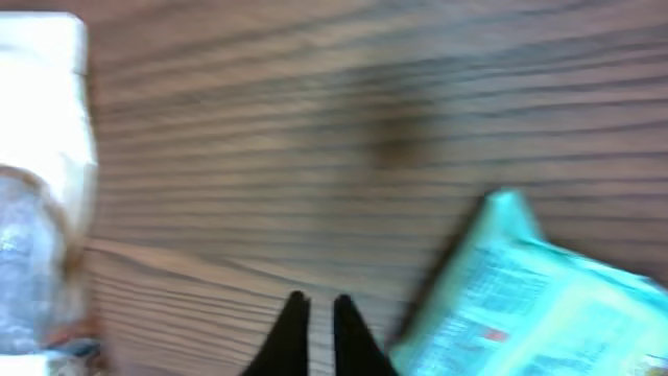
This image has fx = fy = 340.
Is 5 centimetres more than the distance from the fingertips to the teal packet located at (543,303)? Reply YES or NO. NO
